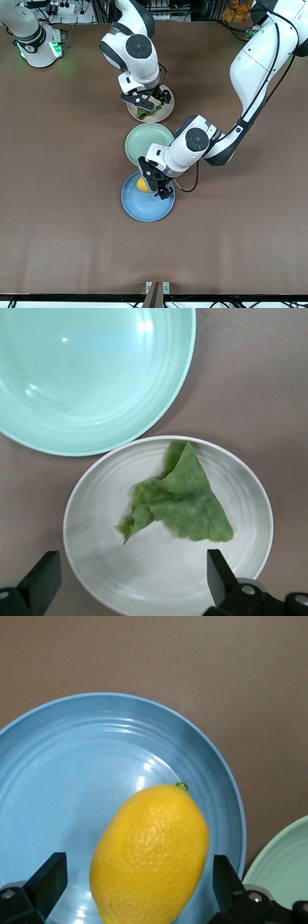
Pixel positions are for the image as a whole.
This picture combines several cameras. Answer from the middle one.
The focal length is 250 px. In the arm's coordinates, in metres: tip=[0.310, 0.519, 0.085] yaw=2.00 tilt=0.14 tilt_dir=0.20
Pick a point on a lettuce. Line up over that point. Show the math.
Lettuce: pixel (182, 501)
Going straight down, the gripper lands at: (140, 511)
Offset right in the image ≈ 0.036 m
Offset up in the image ≈ 0.010 m
Image right, in the arm's axes = (cos(yaw), sin(yaw)) = (cos(2.00), sin(2.00)) = (-0.416, 0.909)
Image up, in the arm's axes = (-sin(yaw), cos(yaw)) = (-0.909, -0.416)
Move = offset right * image right + offset up * image up = 0.036 * (-0.416, 0.909) + 0.010 * (-0.909, -0.416) = (-0.024, 0.029) m
Target = tip + move = (0.310, 0.519) + (-0.024, 0.029) = (0.286, 0.548) m
Distance to move = sqrt((-0.024)^2 + 0.029^2) = 0.038 m
Lined up to begin with (within 0.02 m)? 0.038 >= 0.02, so no
